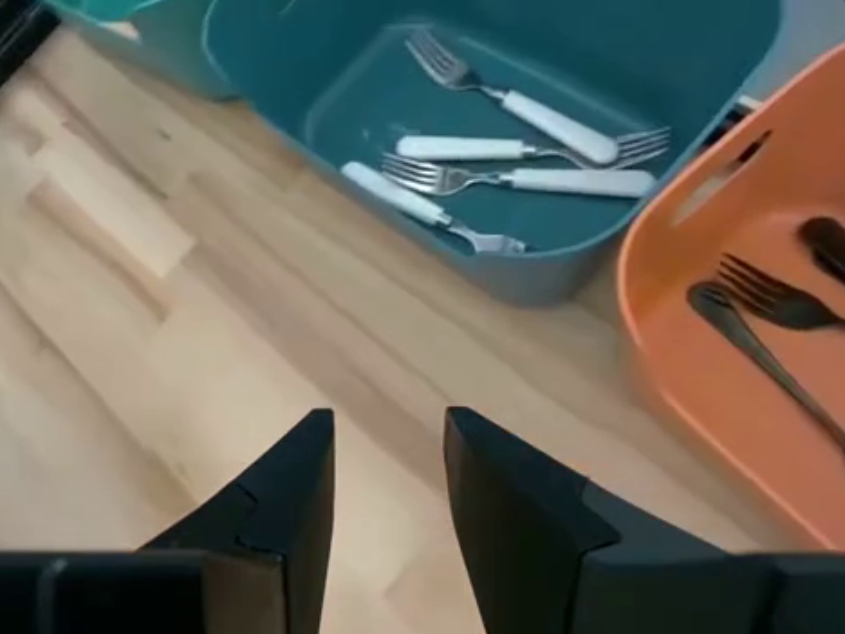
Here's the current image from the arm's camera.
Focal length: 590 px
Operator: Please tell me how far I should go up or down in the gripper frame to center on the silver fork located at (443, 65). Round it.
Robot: Up 0.09 m.
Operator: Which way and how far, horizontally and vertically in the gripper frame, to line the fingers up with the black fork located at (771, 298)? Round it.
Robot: Right 0.23 m; down 0.04 m.
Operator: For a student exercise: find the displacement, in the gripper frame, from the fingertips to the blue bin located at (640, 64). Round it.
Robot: Right 0.17 m; up 0.08 m; forward 0.29 m.
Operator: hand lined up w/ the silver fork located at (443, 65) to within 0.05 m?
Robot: No.
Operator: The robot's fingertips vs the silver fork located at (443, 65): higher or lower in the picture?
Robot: Lower.
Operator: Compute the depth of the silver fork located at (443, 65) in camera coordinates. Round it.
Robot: Around 0.43 m.
